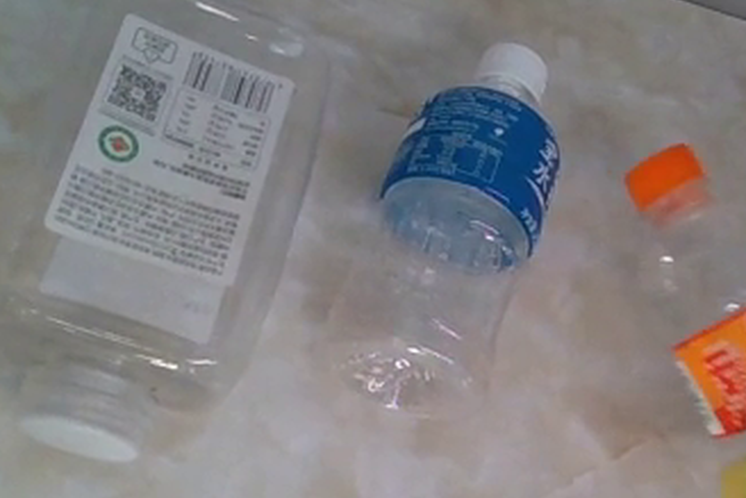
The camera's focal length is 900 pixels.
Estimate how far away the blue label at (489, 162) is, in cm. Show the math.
Real size ~ 6.1 cm
Endpoints: (407, 130), (553, 187)
Size in the image = sqrt((553 - 407)**2 + (187 - 130)**2) = 157 px
Distance from the camera = focal length * real size / size in the image = 900 * 6.1 / 157 = 35.0 cm
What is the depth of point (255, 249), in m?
0.295
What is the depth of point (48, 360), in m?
0.273
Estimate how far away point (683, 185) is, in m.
0.369
